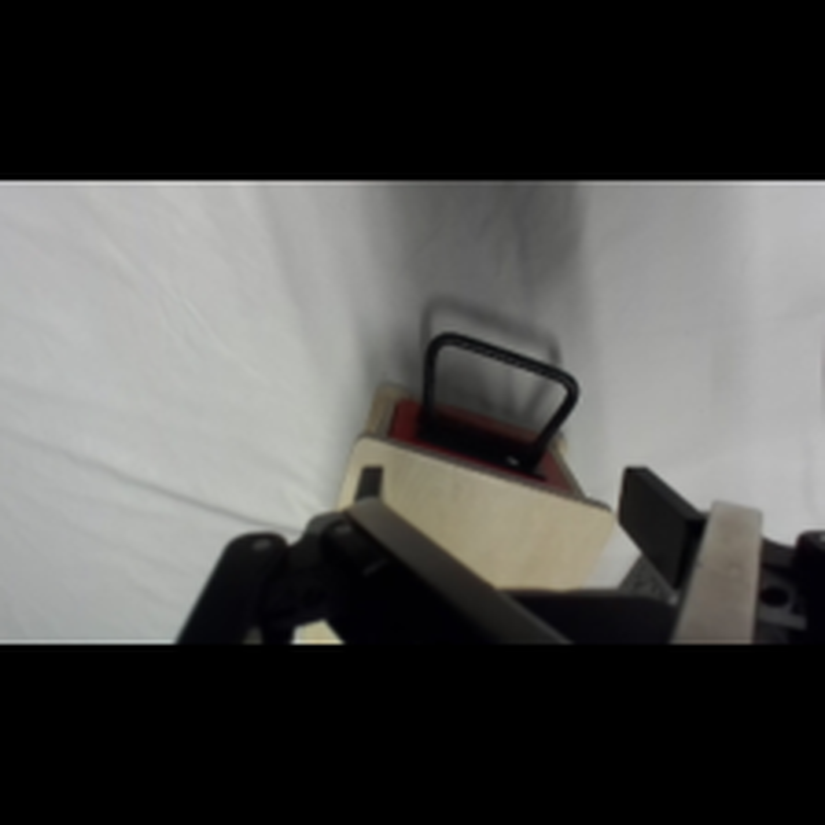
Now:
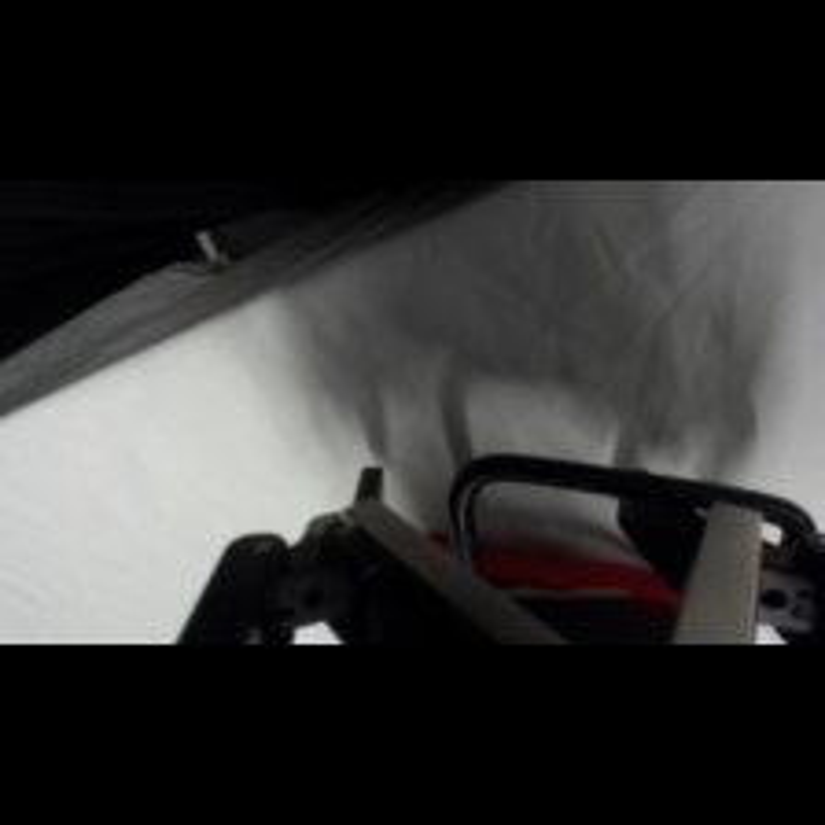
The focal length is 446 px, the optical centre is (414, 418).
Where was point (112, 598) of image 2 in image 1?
[196, 279]
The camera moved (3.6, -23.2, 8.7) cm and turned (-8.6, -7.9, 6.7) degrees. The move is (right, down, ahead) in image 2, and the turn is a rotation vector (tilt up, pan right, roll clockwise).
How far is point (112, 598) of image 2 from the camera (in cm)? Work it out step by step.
Same point in image 1: (196, 279)
Lens distortion: small
With the camera's turn undone = (196, 279) rotated by (8.6, 7.9, -6.7) degrees = (240, 236)
Disparity in y = 236 - 598 = -362 px
Pixels from centre = 236 - 418 = -182 px
Depth = (focal length · move down - pixels from centre · move ahead) / disparity = (446 · (-23.2) - (-182) · 8.7) / (-362) = (-10347.2 - (-1583.4)) / (-362) = -8763.8 / (-362) = 24.2 cm
